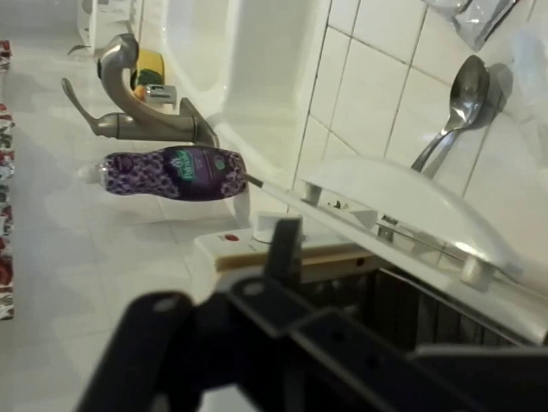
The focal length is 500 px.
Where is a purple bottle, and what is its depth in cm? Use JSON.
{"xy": [179, 172], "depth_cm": 76.8}
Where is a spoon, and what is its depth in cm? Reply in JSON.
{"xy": [469, 87], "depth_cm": 38.8}
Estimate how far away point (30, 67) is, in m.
1.36
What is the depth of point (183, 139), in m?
1.00
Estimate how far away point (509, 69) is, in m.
0.37
